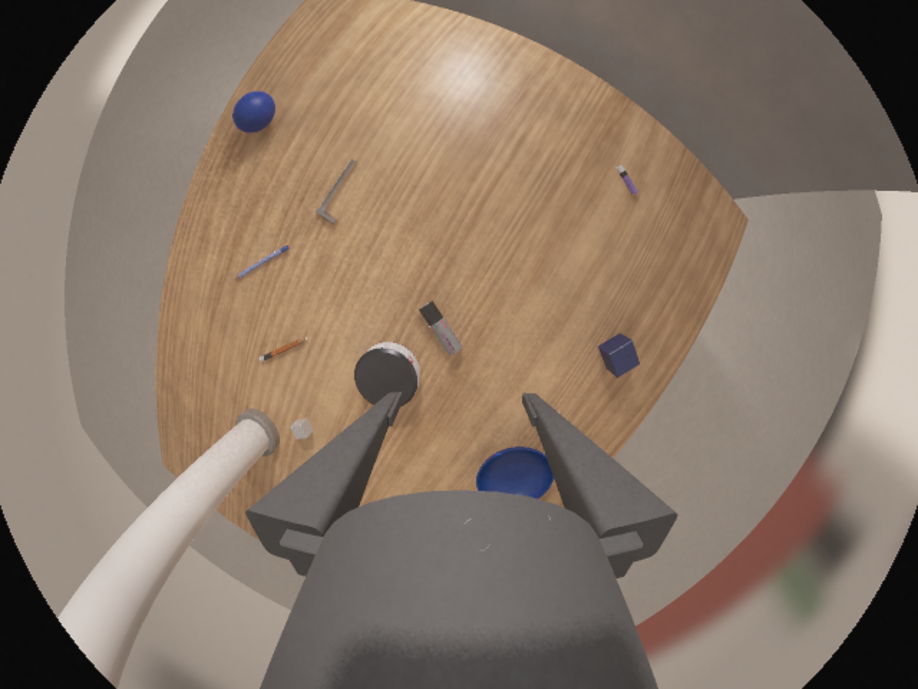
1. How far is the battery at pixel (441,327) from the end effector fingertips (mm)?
217 millimeters
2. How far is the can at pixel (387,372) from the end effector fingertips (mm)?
231 millimeters
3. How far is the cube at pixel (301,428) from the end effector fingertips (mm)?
368 millimeters
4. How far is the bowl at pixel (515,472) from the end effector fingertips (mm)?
350 millimeters
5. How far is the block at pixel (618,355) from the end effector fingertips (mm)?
283 millimeters
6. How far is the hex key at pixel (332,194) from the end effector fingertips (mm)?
330 millimeters
